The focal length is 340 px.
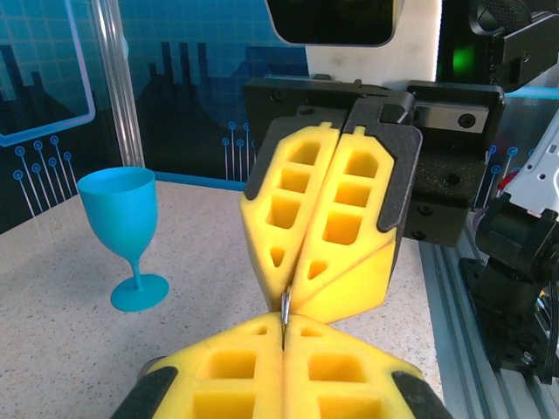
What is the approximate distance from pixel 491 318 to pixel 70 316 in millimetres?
521

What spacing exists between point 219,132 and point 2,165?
1.348 ft

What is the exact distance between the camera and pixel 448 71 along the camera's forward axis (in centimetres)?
21.0

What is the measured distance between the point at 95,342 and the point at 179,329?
93 millimetres

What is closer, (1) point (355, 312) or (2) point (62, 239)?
(1) point (355, 312)

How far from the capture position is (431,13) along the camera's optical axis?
0.114m

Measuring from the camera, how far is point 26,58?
591 mm

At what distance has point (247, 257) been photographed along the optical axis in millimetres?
535

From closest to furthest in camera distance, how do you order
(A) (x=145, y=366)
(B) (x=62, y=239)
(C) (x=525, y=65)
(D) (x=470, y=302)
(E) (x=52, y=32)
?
1. (C) (x=525, y=65)
2. (A) (x=145, y=366)
3. (D) (x=470, y=302)
4. (B) (x=62, y=239)
5. (E) (x=52, y=32)

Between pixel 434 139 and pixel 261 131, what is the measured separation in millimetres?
73

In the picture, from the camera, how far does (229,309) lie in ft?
1.430

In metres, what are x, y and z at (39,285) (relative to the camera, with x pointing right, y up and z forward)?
(-0.333, -0.107, 0.467)

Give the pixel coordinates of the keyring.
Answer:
(285, 307)

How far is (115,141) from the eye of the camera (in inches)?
32.30

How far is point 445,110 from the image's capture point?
0.126m

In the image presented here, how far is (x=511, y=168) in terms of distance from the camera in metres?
0.649

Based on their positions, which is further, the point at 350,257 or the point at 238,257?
the point at 238,257

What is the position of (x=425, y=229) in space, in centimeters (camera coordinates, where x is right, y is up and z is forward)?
(6.5, -0.9, 15.0)
